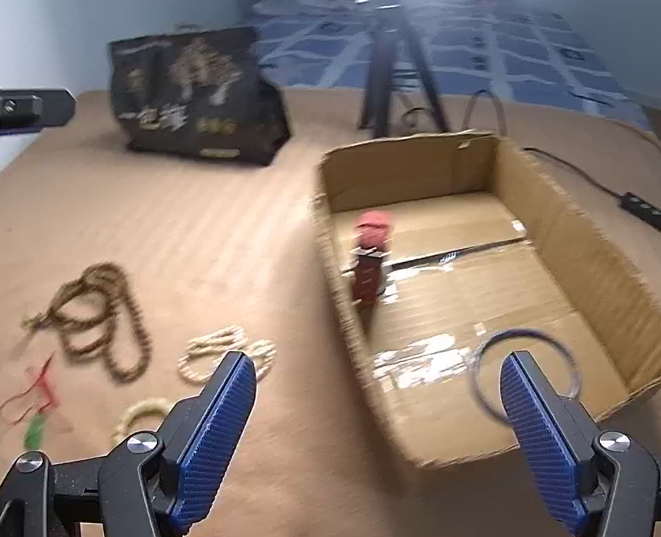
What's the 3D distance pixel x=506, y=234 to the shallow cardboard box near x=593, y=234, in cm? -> 8.8 cm
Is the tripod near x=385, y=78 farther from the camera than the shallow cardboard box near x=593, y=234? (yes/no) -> Yes
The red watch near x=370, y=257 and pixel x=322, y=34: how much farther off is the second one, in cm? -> 61.3 cm
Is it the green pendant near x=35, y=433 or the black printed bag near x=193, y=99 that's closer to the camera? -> The green pendant
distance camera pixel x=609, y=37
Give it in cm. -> 117.7 cm
